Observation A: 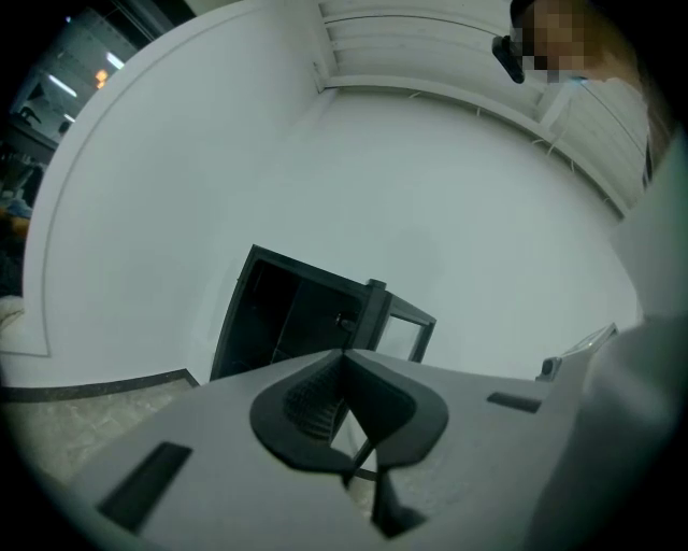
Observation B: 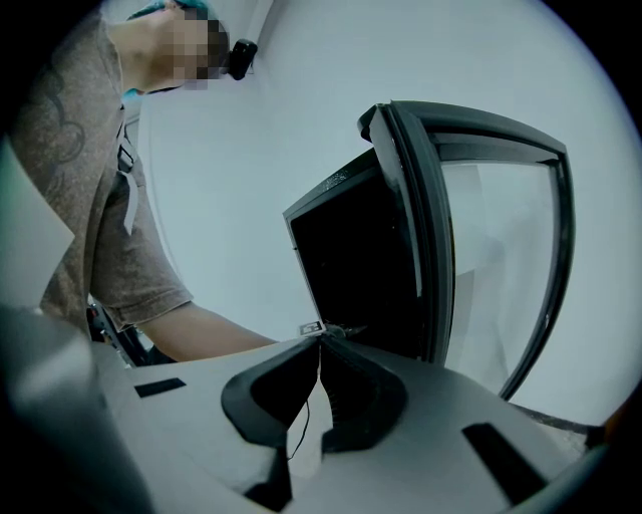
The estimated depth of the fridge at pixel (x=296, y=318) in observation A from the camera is 66.8cm.
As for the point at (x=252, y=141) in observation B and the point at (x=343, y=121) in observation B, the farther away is the point at (x=252, y=141) in observation B.
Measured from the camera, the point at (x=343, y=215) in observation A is 83.8cm away.
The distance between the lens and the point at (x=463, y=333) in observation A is 61.7cm.
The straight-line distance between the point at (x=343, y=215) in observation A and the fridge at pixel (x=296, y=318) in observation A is 56.5cm.
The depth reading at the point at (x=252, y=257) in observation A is 41.6cm.
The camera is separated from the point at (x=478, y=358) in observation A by 57.6cm.
